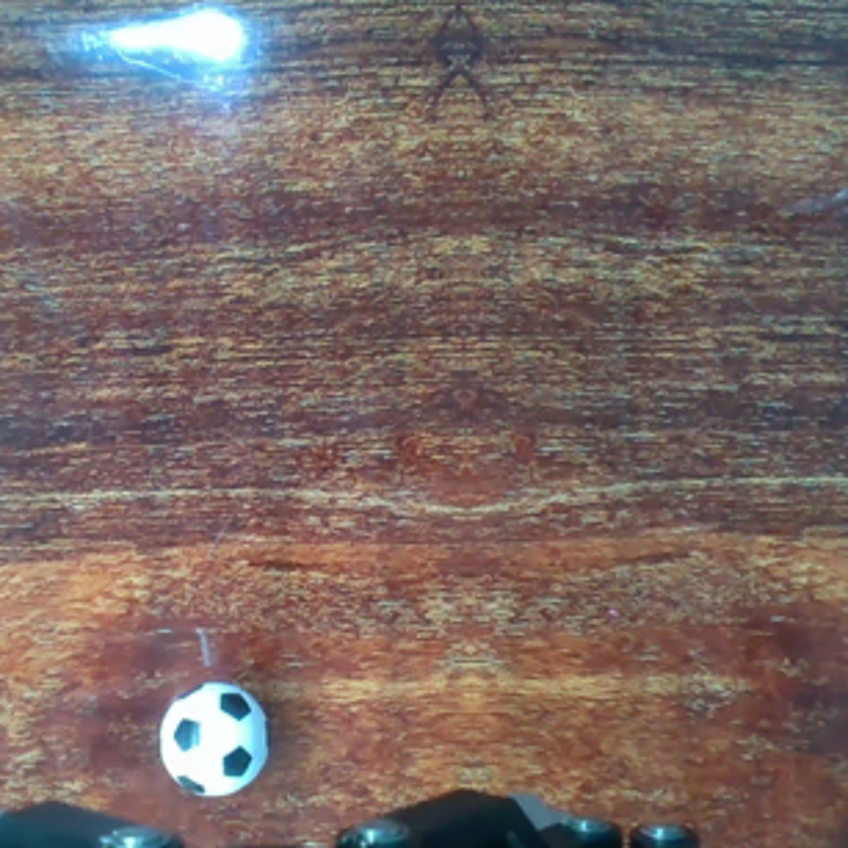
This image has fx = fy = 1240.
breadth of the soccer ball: 33mm.
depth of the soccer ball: 392mm.
